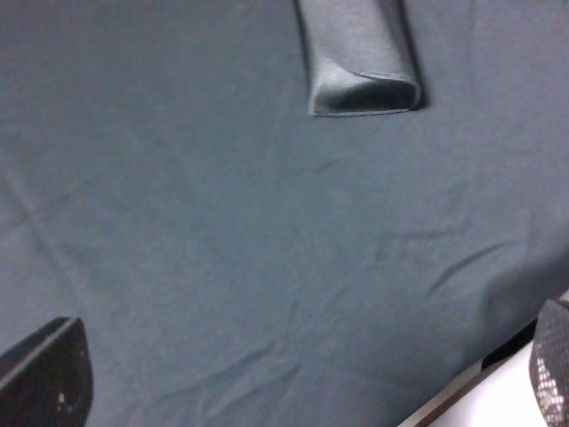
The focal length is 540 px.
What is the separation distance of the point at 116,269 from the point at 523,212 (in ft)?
0.87

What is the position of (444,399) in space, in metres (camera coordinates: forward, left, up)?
(0.326, -0.096, -0.113)

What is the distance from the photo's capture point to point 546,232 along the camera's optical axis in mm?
351

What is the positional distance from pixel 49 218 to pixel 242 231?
126mm

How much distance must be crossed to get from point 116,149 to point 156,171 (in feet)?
0.11

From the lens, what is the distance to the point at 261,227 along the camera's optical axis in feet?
1.16

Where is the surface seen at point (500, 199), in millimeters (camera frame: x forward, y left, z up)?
(357, -142, 7)

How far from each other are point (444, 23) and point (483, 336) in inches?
8.65

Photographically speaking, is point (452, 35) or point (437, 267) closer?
point (437, 267)

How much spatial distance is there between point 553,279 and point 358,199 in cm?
13.1

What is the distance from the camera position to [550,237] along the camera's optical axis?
350mm

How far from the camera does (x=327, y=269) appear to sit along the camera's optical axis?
0.34 metres

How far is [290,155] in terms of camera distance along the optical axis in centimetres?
36.7

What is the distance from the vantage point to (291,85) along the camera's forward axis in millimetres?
381

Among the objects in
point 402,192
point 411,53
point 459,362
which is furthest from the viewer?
point 411,53

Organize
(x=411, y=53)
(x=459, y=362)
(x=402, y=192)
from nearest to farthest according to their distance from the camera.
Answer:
(x=459, y=362) < (x=402, y=192) < (x=411, y=53)

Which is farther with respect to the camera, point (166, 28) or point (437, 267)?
point (166, 28)

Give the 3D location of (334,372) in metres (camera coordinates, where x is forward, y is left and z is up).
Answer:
(0.328, -0.031, -0.098)

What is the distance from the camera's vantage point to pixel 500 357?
13.25 inches

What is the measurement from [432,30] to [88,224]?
0.27 m

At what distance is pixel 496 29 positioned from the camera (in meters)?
0.39

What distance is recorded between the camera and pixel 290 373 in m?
0.33

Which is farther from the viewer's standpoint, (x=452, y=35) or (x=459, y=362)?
(x=452, y=35)
